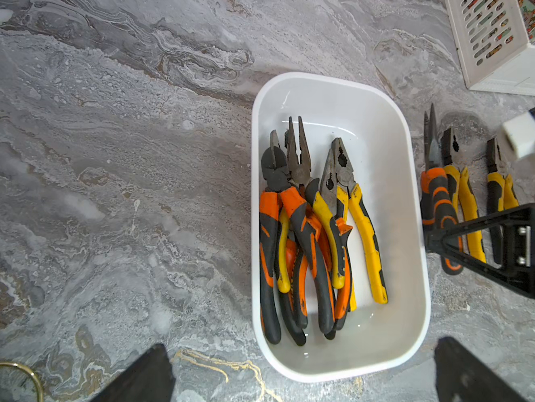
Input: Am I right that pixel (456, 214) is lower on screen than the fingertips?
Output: no
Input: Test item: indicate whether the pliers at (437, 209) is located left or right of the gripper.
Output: right
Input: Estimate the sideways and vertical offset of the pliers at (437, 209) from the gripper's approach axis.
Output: 131 millimetres right, then 42 millimetres down
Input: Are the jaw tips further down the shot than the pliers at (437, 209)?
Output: yes
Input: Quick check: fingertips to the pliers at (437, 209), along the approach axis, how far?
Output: 168 millimetres
